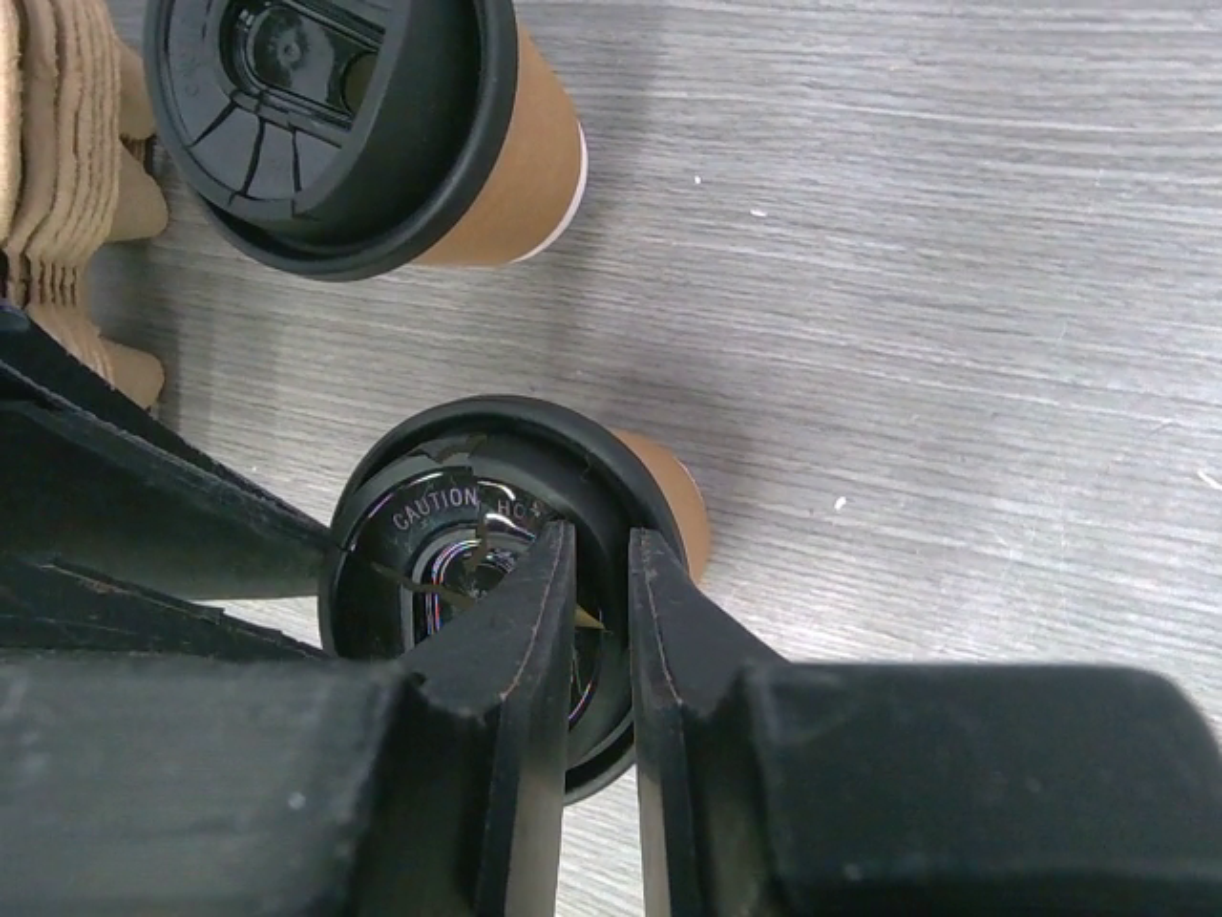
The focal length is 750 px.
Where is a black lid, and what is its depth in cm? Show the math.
Position in the image: (319, 119)
Endpoints: (161, 137), (503, 137)
Apparent size = 503 - 161 = 342 px
Actual size: about 7.5 cm
Distance = focal length * actual size / apparent size = 750 * 7.5 / 342 = 16.4 cm
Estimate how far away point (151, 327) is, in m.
0.301
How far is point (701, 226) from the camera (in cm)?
23.1
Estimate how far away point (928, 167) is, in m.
0.210
